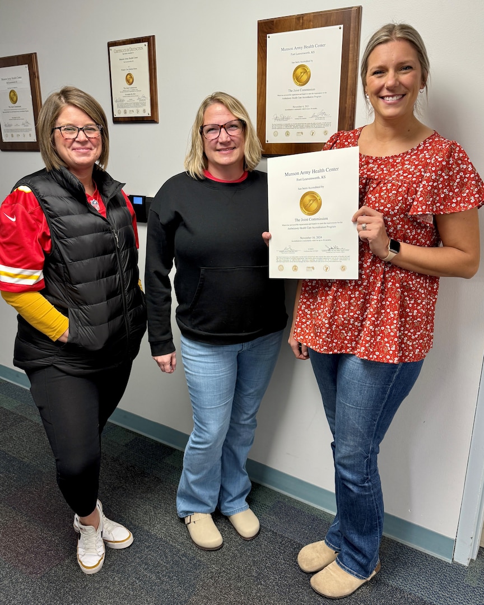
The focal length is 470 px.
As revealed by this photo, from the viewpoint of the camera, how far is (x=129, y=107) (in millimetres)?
2119

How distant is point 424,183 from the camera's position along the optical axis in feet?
3.88

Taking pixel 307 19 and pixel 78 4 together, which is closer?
pixel 307 19

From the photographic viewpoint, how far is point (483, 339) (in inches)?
60.2

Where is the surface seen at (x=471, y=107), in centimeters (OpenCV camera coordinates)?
(68, -58, 139)

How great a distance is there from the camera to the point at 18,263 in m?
1.36

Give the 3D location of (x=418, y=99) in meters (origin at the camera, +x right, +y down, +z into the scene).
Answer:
(0.55, -0.63, 1.45)

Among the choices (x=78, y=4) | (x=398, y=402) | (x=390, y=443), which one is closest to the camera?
(x=398, y=402)

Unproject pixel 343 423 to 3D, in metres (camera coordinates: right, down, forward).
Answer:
(0.31, 0.37, 1.44)

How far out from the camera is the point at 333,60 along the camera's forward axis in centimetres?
156

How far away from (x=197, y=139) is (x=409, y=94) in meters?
0.67

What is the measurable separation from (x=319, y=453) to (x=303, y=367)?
39cm

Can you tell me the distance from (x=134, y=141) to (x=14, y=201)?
942 millimetres

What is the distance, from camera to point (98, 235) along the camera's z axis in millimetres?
1482

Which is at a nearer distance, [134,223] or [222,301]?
[222,301]

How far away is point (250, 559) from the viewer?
5.71 ft

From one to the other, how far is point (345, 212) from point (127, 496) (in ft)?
5.14

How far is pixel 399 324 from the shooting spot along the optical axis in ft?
4.27

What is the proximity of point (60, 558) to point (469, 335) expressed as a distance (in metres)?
1.68

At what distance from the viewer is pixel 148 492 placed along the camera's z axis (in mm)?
2094

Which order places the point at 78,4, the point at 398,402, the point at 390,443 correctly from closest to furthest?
the point at 398,402, the point at 390,443, the point at 78,4

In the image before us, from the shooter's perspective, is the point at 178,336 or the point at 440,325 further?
the point at 178,336

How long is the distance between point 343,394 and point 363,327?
228 mm
